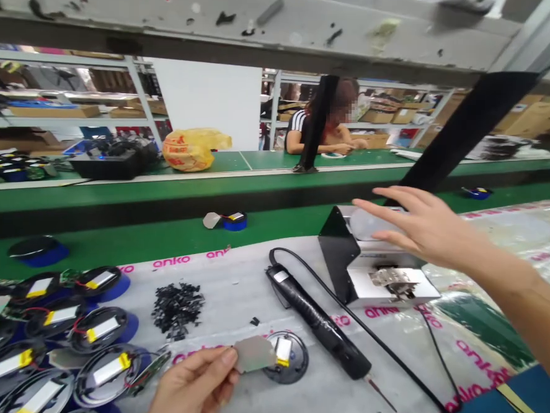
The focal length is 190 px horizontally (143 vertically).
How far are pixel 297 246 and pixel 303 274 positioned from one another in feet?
0.269

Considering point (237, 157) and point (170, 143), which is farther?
point (237, 157)

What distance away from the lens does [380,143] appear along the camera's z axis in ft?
6.990

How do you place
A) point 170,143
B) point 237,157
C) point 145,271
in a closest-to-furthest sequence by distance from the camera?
point 145,271 → point 170,143 → point 237,157

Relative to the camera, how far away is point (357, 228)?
0.979ft

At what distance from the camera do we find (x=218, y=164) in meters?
0.785

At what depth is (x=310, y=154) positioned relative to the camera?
0.718 m

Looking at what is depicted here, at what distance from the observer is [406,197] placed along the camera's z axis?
26.3 centimetres

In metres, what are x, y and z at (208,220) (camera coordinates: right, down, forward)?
(-0.158, 0.045, 0.460)

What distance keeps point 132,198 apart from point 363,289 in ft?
2.440

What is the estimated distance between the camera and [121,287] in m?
0.313

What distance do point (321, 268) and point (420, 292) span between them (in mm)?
152

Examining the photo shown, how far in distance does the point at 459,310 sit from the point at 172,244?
0.566m

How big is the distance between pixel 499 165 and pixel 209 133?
5.959 feet

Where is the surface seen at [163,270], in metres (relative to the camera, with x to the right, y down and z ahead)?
(-0.207, 0.156, 0.356)

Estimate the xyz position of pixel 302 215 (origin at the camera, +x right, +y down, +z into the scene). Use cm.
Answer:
(7.6, 3.2, 55.2)

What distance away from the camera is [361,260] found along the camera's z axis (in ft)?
1.065

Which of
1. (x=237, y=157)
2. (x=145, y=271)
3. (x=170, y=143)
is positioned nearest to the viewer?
(x=145, y=271)

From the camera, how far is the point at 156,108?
5.789 ft

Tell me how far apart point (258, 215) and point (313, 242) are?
7.02 inches

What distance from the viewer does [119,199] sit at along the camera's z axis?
63.7 centimetres
